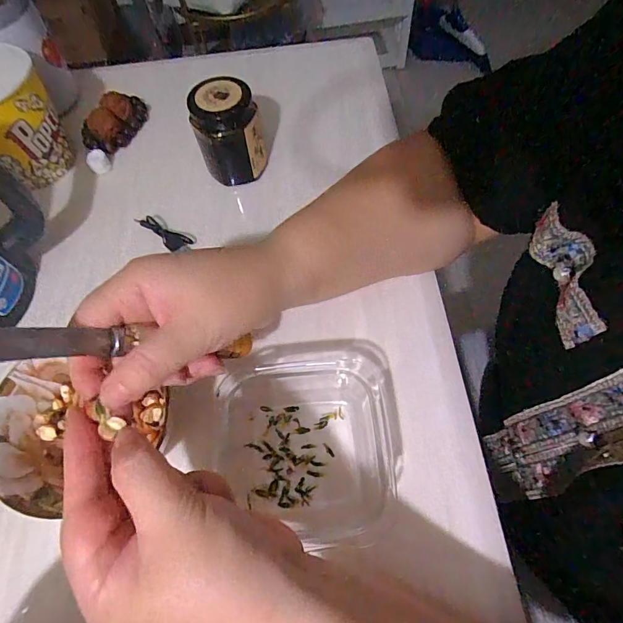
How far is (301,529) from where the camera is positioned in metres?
0.287

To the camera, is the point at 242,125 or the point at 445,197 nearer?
the point at 445,197

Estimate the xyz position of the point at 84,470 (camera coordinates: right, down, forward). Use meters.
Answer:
(-0.108, 0.075, 0.197)

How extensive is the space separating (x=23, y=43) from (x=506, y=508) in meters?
0.711

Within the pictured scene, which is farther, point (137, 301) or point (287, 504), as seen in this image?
point (287, 504)

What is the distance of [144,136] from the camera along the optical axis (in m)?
0.493

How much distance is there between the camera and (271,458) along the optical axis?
311 mm

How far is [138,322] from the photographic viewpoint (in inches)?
9.32

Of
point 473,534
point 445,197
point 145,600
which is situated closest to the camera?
point 145,600

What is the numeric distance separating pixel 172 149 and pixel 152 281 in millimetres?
325

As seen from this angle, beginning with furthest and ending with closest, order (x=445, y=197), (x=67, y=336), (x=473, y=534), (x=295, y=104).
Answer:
(x=295, y=104), (x=445, y=197), (x=473, y=534), (x=67, y=336)

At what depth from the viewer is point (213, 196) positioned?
446 mm

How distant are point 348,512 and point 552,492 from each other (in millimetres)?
184

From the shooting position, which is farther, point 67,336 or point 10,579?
point 10,579

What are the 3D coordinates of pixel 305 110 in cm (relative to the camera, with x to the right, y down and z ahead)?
(-0.7, -23.8, 49.3)

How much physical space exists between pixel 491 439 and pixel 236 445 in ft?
1.020

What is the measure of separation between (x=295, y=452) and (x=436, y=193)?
0.738 feet

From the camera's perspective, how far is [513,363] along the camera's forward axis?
1.659ft

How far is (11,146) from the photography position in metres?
0.412

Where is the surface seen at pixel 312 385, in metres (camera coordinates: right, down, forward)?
(0.001, 0.059, 0.332)

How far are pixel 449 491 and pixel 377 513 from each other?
57 mm

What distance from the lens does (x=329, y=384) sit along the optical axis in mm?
330

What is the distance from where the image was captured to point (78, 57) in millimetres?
1706
